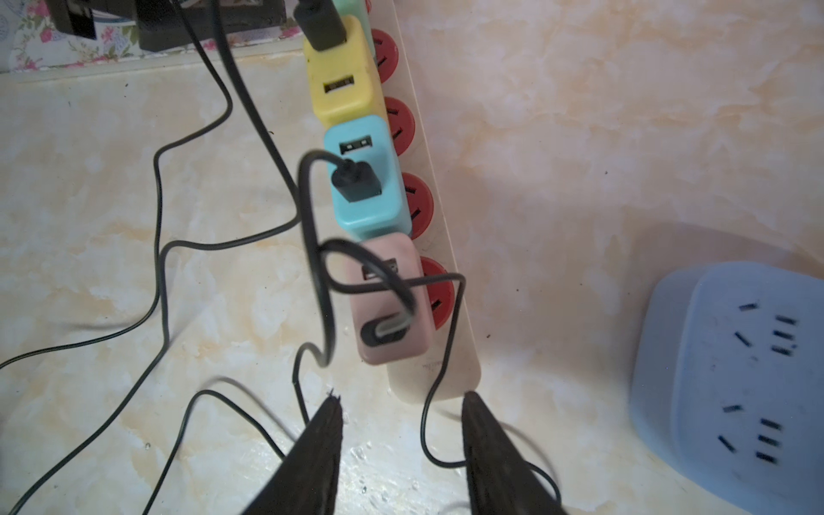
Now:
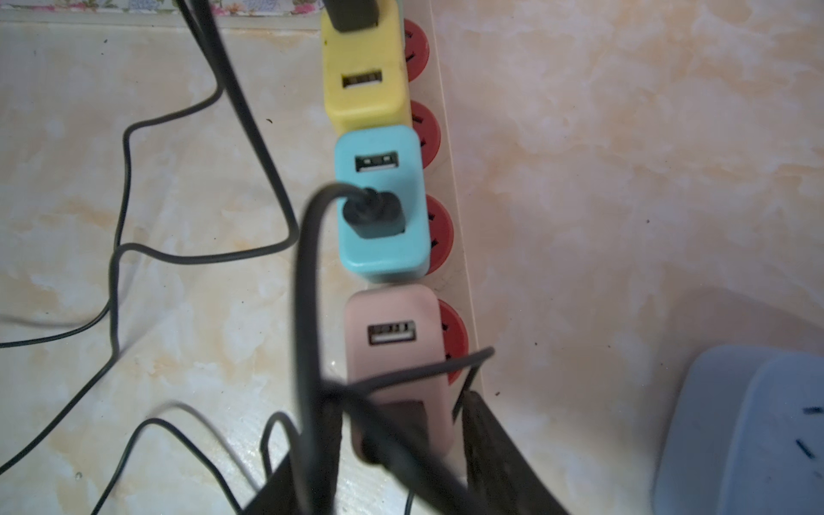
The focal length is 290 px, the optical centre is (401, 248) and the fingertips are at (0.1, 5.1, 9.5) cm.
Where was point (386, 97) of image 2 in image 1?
[358, 95]
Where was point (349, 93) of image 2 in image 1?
[330, 96]
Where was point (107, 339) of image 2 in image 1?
[159, 329]
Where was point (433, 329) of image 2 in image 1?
[411, 264]
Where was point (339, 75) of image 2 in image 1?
[321, 84]
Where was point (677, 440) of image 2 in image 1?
[644, 353]
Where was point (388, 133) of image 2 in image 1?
[362, 122]
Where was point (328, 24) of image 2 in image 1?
[308, 46]
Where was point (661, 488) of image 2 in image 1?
[635, 396]
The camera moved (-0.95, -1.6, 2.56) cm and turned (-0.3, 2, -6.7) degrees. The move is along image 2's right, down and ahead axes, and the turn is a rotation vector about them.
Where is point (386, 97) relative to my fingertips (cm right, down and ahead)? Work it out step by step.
In image 1: (358, 95)
Lens distortion: small
Corrected for the turn = (358, 95) rotated by (0.3, -2, 6.7) degrees = (366, 88)
Shift in x = 366 - 386 = -20 px
Pixels from centre = 366 - 401 = -35 px
Depth = (focal length * move right - pixels from centre * move ahead) / shift = (290 * (-0.95) - (-35) * 2.56) / (-20) = (-275.5 - (-89.6)) / (-20) = -185.9 / (-20) = 9.3 cm
Right of the camera: about -0.5 cm
Down from the camera: about -4.5 cm
Offset = (right, down, depth) - fingertips = (-0.5, -4.5, 9.3) - (0.1, 5.1, 9.5) = (-0.6, -9.6, -0.2) cm
If I closed now, would that point be between the fingertips? no
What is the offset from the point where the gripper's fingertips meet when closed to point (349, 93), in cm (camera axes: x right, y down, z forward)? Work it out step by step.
In image 1: (330, 96)
Lens distortion: small, but non-square pixels can throw off triangulation
Depth: about 9.0 cm
Right of the camera: about -1.6 cm
Down from the camera: about -4.5 cm
Offset = (right, down, depth) - fingertips = (-1.6, -4.5, 9.0) - (0.1, 5.1, 9.5) = (-1.7, -9.6, -0.5) cm
If I closed now, would that point be between the fingertips? no
